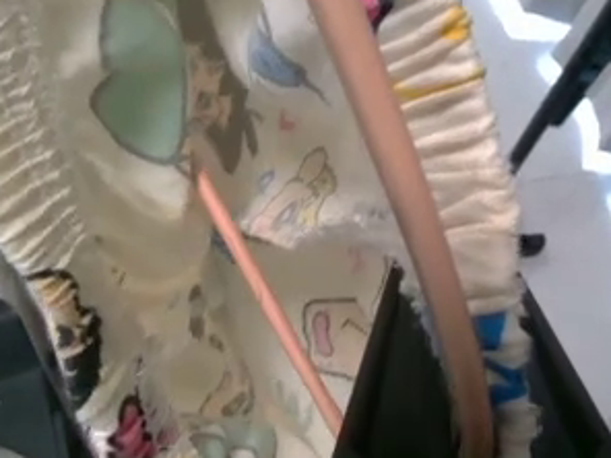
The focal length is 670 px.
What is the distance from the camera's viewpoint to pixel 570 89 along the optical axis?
0.808 m

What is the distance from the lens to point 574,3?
130.1 cm

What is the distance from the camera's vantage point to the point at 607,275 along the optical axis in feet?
4.054

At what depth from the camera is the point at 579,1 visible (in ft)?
4.220
